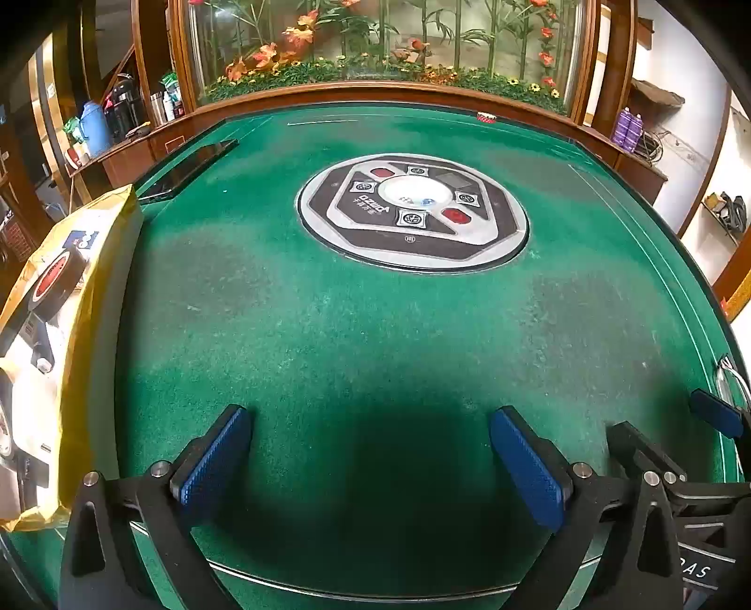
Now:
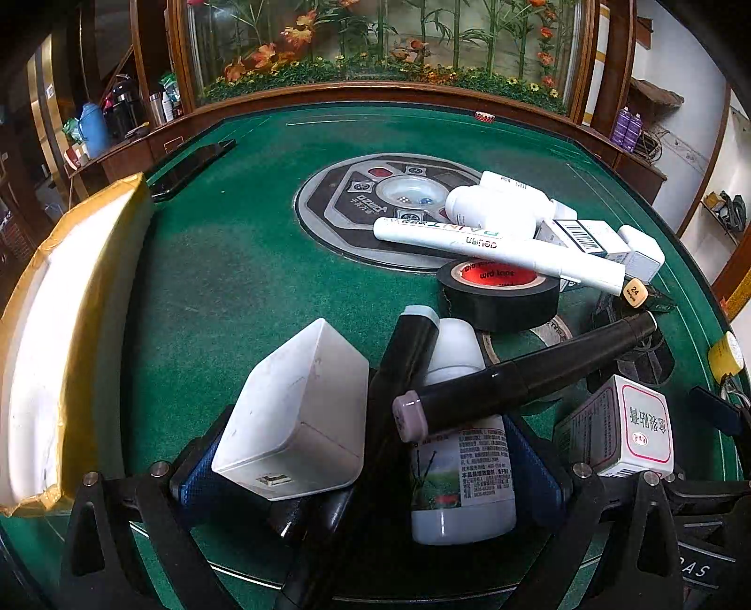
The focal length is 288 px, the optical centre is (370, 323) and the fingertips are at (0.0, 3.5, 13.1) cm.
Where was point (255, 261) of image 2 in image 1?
[257, 260]
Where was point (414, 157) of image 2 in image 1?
[416, 158]
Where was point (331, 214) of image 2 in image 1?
[333, 214]
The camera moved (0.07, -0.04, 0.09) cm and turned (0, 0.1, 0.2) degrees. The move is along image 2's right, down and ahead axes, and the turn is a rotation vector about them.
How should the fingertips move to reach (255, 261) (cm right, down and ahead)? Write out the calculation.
In image 1: (257, 260)
Lens distortion: small
Corrected for the turn = (257, 260) rotated by (0, -0.1, -0.2) degrees = (256, 260)
Disparity in x = 256 - 255 = 1 px, too small to triangulate
Depth: about 17.0 cm
Right of the camera: about -7.4 cm
Down from the camera: about -4.0 cm
Offset = (right, down, depth) - fingertips = (-7.4, -4.0, 17.0) - (0.0, 3.5, 13.1) = (-7.4, -7.5, 3.9) cm
Would closing now pinch that exact spot? no
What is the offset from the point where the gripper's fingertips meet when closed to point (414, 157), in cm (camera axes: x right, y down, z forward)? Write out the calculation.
In image 1: (416, 158)
Lens distortion: too large to triangulate
Depth: about 27.0 cm
Right of the camera: about 4.7 cm
Down from the camera: about -17.8 cm
Offset = (right, down, depth) - fingertips = (4.7, -17.8, 27.0) - (0.0, 3.5, 13.1) = (4.7, -21.3, 13.9) cm
Would closing now pinch that exact spot? no
